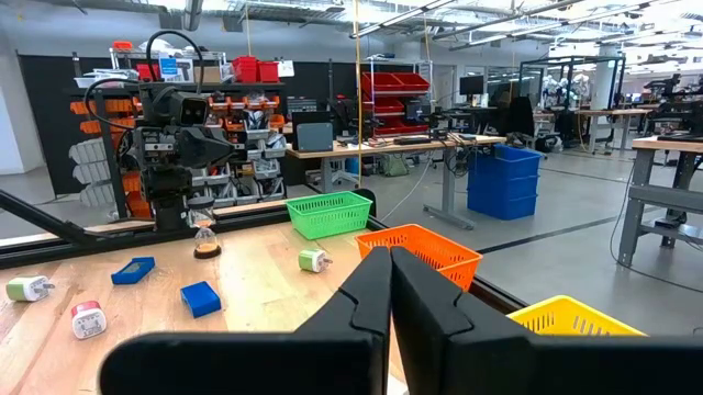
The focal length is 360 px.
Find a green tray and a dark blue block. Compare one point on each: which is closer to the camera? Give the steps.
Green tray: at (327, 214), depth ≈ 67.8 cm
Dark blue block: at (201, 300), depth ≈ 45.0 cm
Compare the depths: 45.0 < 67.8
Closer to the camera: dark blue block
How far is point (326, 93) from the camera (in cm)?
368.4
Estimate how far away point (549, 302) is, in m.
0.345
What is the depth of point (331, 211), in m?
0.678
